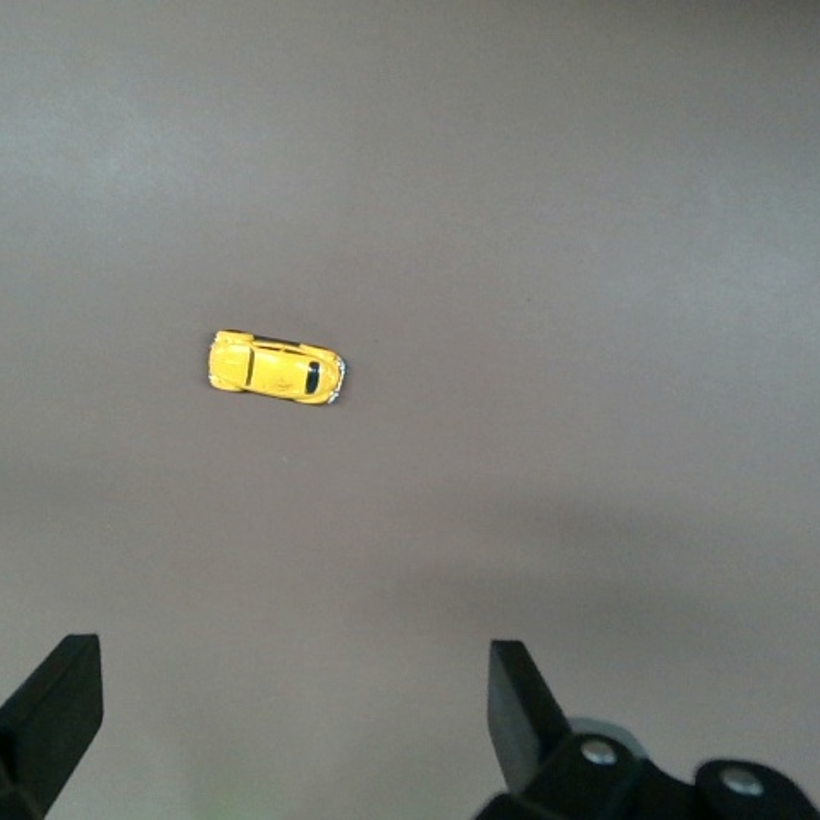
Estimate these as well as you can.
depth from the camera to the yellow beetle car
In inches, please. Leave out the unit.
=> 20
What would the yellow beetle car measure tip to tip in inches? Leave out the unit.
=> 4
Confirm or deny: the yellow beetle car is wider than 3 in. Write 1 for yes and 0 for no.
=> 0
